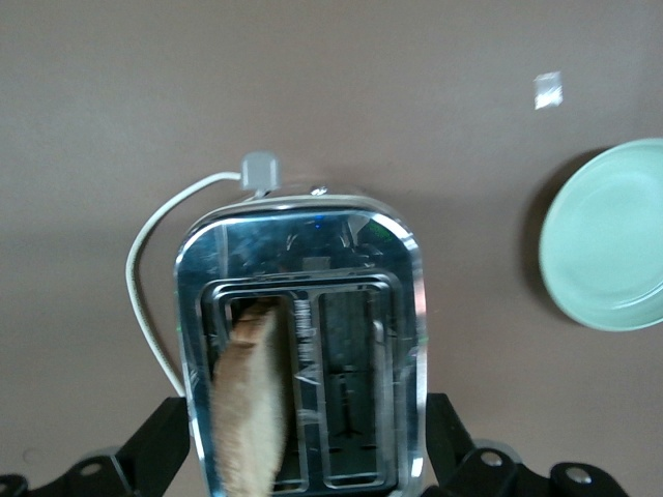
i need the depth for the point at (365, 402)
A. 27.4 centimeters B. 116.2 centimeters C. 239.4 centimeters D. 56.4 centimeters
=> A. 27.4 centimeters
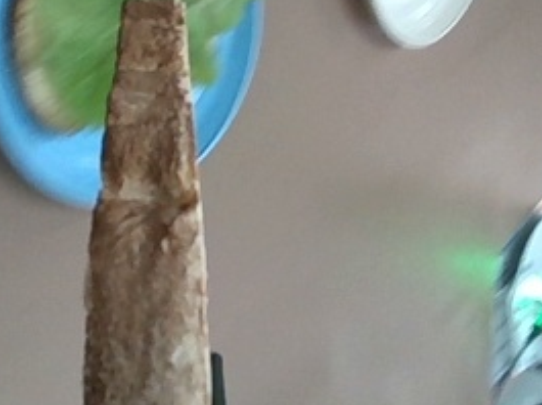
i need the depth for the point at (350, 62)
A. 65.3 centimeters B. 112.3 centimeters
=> A. 65.3 centimeters
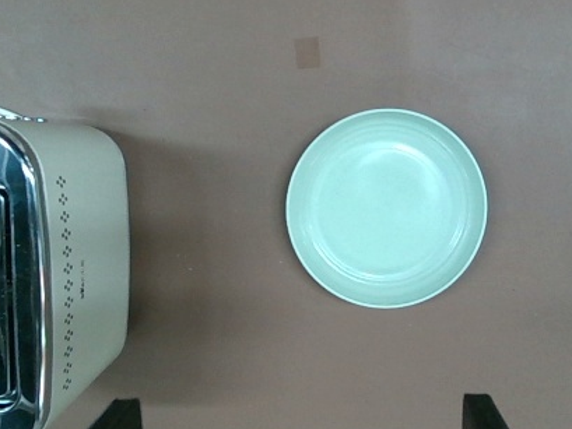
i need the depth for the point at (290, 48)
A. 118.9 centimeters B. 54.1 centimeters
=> B. 54.1 centimeters
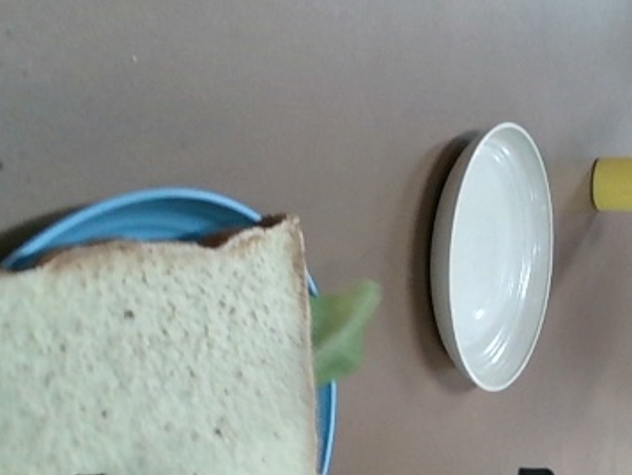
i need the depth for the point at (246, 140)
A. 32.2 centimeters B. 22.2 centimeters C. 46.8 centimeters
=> A. 32.2 centimeters
